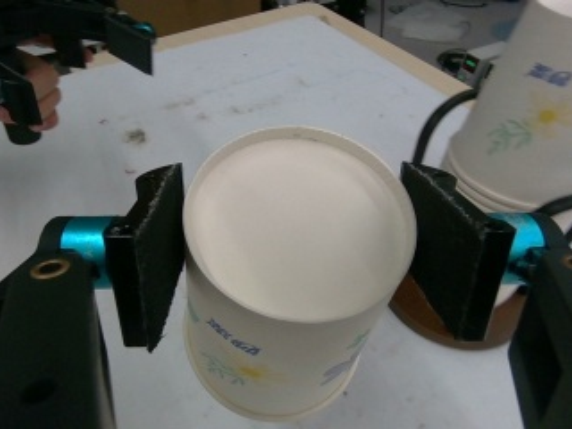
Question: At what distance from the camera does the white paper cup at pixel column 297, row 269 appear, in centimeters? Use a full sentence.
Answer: The white paper cup at pixel column 297, row 269 lies at roughly 8.5 centimeters from the camera.

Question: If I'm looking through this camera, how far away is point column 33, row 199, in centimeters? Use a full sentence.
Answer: Measured from the camera, point column 33, row 199 is 33.4 centimeters away.

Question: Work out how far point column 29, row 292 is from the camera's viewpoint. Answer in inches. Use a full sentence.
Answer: The camera sees point column 29, row 292 at a depth of 2.3 inches.

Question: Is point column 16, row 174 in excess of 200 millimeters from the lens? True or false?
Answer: true

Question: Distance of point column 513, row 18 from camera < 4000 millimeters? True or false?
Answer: true

